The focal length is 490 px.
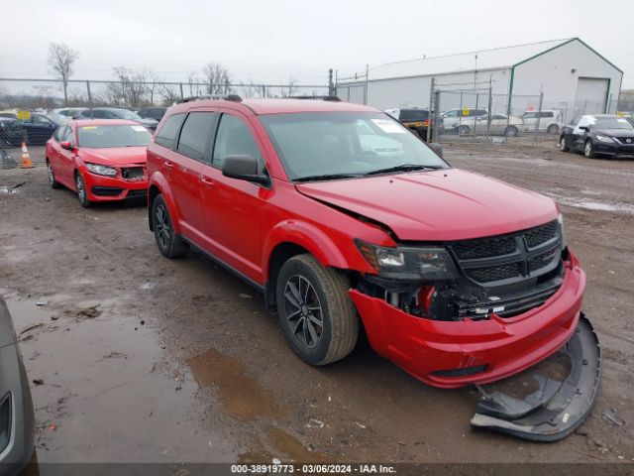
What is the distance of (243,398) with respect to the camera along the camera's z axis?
327 cm

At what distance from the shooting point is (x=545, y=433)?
2787 mm

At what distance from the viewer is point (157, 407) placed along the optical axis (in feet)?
10.4

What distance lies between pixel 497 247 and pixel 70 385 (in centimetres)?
300

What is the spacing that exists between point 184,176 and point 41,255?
268cm

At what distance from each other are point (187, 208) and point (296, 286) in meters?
2.14

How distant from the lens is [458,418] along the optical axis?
303cm

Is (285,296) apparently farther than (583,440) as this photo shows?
Yes

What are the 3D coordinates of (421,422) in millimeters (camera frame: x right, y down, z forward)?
(639, 1130, 3004)

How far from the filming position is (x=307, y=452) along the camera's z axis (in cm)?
276

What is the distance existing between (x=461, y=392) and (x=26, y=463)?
2.52m

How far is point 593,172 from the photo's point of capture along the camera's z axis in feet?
44.7

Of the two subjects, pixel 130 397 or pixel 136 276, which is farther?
pixel 136 276

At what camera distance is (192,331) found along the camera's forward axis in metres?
4.23

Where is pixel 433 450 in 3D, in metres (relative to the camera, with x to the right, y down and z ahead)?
(0.66, 1.20, 2.77)

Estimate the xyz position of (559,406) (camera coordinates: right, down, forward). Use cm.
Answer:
(148, 102, 299)

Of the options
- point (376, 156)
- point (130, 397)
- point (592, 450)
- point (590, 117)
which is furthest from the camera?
point (590, 117)

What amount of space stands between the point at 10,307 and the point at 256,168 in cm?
291

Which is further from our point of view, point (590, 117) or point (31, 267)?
point (590, 117)

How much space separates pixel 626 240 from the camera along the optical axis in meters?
6.70

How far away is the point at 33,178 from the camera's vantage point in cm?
1238

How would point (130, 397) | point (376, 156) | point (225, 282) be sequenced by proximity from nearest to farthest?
point (130, 397), point (376, 156), point (225, 282)

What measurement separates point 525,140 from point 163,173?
2523 centimetres
